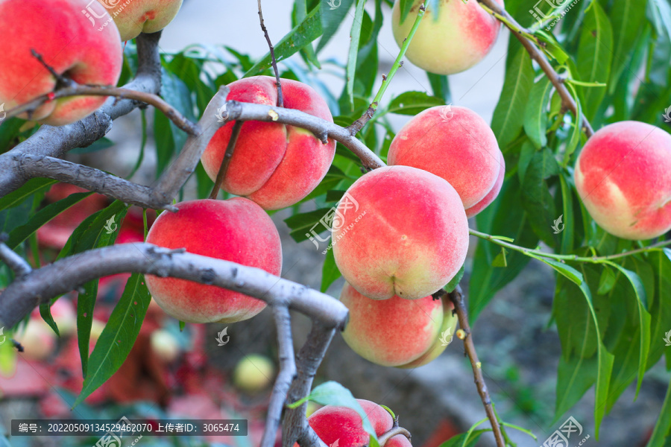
Query: I'm about to grab the peach located at x=220, y=242. How wide is it?
[A] 75 millimetres
[B] 23 millimetres
[C] 51 millimetres
[D] 34 millimetres
Result: A
Query: Kindly provide the distance between the green leaf located at x=117, y=336 and the peach located at x=220, y=242.
[A] 27 millimetres
[B] 58 millimetres
[C] 280 millimetres
[D] 128 millimetres
Result: D
Query: Please report the distance between the lens and the green leaf located at x=117, y=336.
[A] 464 millimetres
[B] 896 millimetres
[C] 240 millimetres
[D] 124 millimetres
Result: A
Query: check: width of the green leaf located at x=117, y=336 < 50 millimetres?
[A] Yes
[B] No
Result: A
